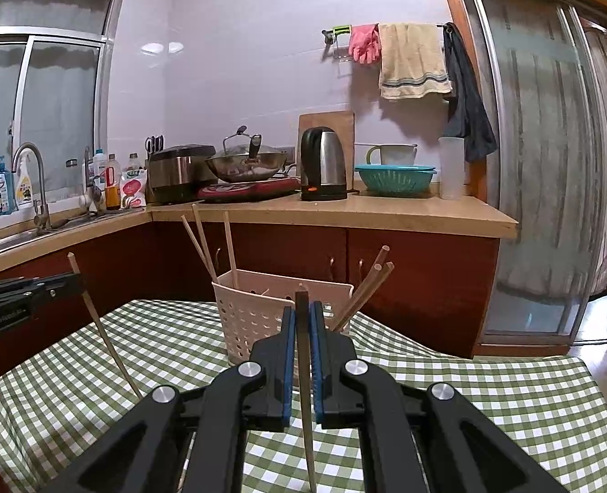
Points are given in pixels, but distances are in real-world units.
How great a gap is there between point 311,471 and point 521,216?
4.913ft

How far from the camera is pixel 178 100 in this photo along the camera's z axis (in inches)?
56.19

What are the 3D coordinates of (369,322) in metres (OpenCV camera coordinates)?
(0.148, 0.171, 0.597)

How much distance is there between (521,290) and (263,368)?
1658mm

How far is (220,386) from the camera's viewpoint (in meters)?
0.069

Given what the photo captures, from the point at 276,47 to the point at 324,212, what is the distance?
1.038 metres

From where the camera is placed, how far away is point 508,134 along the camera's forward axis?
103.6 cm

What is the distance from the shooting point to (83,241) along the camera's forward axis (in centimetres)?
66.6

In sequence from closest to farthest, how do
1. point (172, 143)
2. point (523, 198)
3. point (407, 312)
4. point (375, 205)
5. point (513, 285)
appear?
point (407, 312) < point (375, 205) < point (523, 198) < point (513, 285) < point (172, 143)

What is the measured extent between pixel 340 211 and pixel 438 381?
1.410ft

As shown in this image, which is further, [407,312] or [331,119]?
[331,119]

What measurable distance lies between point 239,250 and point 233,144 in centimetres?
38.1

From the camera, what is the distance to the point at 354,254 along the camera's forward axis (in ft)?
2.200

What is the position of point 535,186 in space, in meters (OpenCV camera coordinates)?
(1.195, -0.306, 1.038)

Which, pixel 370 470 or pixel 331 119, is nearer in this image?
pixel 370 470

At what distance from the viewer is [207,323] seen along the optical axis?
0.530 m

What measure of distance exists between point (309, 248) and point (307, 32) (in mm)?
1091

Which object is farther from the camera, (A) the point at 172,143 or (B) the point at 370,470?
(A) the point at 172,143

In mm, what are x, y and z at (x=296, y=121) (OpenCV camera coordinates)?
(-32, -579, 1202)

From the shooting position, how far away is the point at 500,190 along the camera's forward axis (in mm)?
1003

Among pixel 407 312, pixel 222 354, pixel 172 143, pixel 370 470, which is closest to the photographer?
pixel 370 470

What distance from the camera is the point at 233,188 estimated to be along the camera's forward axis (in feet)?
2.982

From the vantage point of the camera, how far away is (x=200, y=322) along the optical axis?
0.531 m
